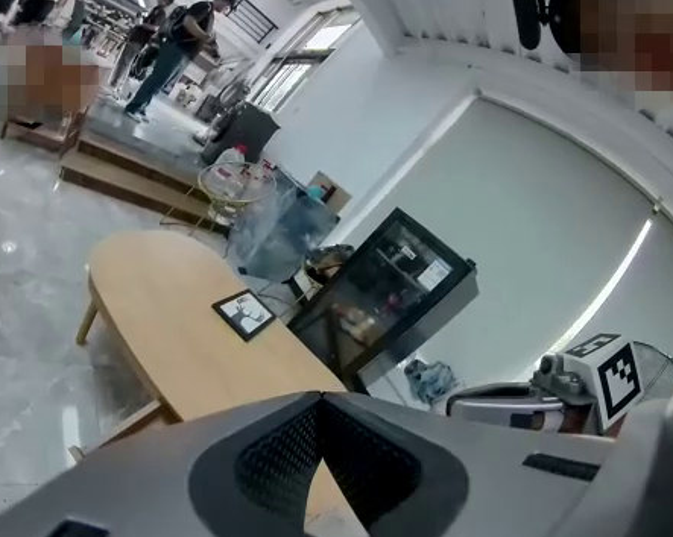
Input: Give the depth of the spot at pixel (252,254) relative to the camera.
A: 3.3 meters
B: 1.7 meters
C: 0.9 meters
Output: B
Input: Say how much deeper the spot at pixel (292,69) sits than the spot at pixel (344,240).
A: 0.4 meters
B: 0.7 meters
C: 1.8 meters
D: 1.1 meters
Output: C
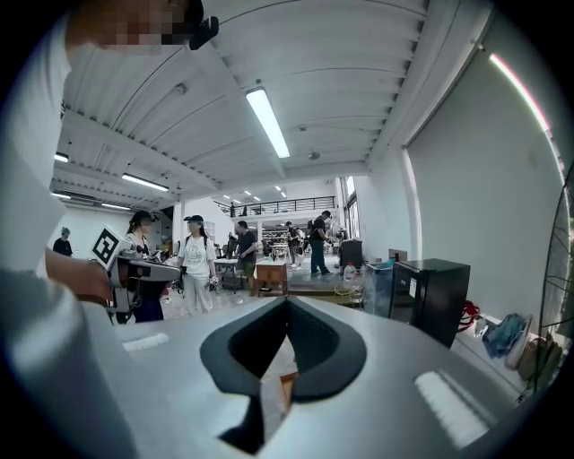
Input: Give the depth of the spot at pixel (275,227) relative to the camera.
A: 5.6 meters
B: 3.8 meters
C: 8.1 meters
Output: A
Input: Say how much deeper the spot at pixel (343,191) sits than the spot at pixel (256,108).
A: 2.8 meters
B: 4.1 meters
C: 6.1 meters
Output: B
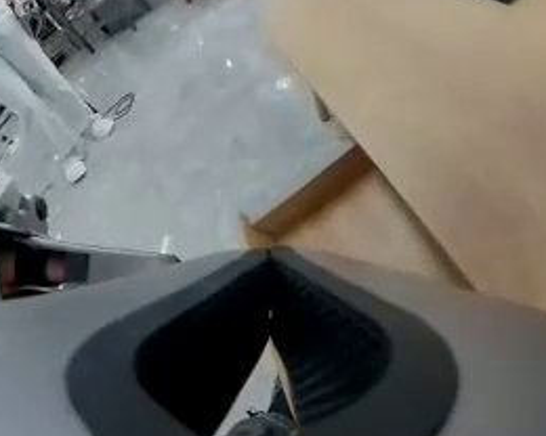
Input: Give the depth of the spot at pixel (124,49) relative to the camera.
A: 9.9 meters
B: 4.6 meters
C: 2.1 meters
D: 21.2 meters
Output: C
